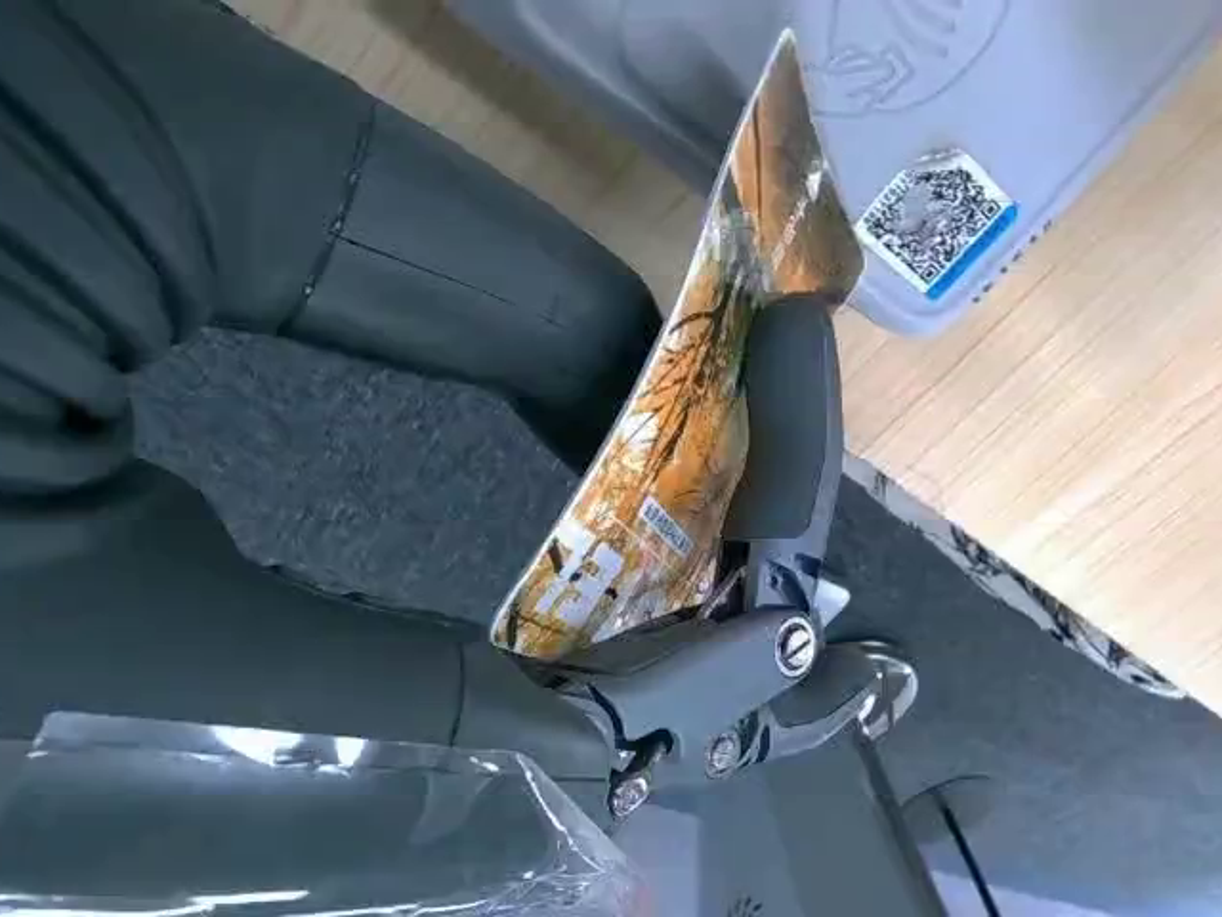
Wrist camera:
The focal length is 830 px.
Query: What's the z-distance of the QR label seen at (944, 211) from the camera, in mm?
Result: 145 mm
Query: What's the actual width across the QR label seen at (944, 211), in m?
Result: 0.022 m
